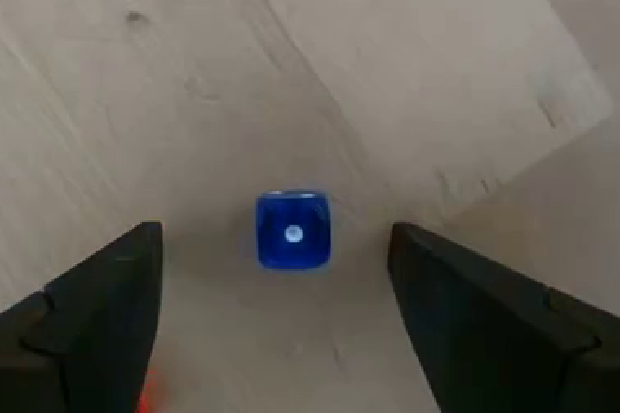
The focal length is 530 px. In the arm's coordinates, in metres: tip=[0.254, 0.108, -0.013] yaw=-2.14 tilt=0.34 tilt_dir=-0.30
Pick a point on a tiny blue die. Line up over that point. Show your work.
Tiny blue die: at (292, 230)
Going straight down, the gripper lands at: (286, 244)
Gap right in the image ≈ 0.002 m
Gap up in the image ≈ 0.005 m
Image right, in the arm's axes = (cos(yaw), sin(yaw)) = (cos(-2.14), sin(-2.14)) = (-0.539, -0.842)
Image up, in the arm's axes = (-sin(yaw), cos(yaw)) = (0.842, -0.539)
Move = gap right × image right + gap up × image up = 0.002 × (-0.539, -0.842) + 0.005 × (0.842, -0.539) = (0.003, -0.004) m
New position = tip + move = (0.254, 0.108) + (0.003, -0.004) = (0.257, 0.104) m
Length of the move = √(0.003² + (-0.004)²) = 0.005 m
Already lined up (within 0.02 m)? 0.005 < 0.02, so yes
